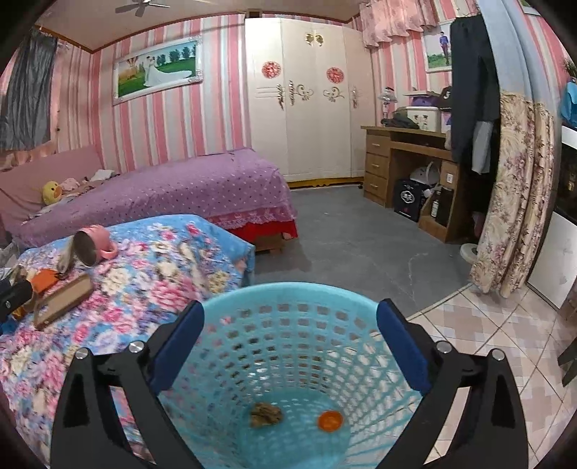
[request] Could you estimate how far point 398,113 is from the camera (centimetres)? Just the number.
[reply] 169
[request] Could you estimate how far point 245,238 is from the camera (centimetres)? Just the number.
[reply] 112
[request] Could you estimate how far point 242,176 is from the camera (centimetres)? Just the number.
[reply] 101
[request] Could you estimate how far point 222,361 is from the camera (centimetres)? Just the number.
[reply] 24
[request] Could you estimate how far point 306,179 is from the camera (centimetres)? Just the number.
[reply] 254
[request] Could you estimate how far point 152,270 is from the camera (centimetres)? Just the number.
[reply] 28
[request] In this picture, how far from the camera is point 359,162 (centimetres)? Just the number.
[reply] 259
